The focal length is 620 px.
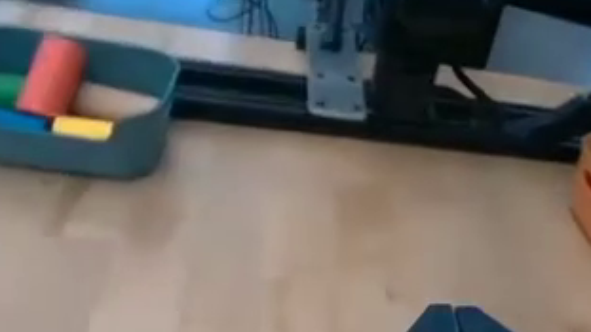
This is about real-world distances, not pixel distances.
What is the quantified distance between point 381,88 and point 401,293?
205mm

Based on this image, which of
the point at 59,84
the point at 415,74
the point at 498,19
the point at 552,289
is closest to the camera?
the point at 552,289

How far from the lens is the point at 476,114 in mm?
580

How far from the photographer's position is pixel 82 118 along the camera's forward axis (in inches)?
19.17

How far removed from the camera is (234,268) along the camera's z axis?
1.331 feet

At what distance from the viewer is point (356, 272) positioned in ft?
1.353

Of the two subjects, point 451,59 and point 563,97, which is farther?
point 563,97

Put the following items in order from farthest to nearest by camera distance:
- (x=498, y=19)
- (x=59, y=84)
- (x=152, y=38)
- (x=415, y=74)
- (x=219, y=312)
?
1. (x=498, y=19)
2. (x=152, y=38)
3. (x=415, y=74)
4. (x=59, y=84)
5. (x=219, y=312)

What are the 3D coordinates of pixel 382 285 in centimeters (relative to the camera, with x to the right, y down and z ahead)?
(5.9, 8.0, 40.4)

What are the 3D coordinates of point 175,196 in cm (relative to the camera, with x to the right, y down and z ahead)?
(-8.3, 2.3, 46.1)

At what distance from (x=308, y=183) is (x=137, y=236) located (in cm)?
13.7

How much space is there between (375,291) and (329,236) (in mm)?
60

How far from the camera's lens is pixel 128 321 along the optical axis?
363mm

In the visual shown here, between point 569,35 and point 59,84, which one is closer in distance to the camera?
point 59,84

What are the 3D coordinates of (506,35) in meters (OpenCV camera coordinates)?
(0.310, -0.193, 0.890)

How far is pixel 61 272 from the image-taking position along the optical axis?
39.0cm

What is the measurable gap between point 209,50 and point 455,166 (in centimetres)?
27.7

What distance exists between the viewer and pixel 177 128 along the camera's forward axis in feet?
1.758

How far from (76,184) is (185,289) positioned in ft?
0.416

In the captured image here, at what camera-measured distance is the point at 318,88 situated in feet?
1.898

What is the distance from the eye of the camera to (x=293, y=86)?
1.934 feet

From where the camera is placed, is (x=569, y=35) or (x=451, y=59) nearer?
(x=451, y=59)

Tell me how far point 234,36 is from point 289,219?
307mm
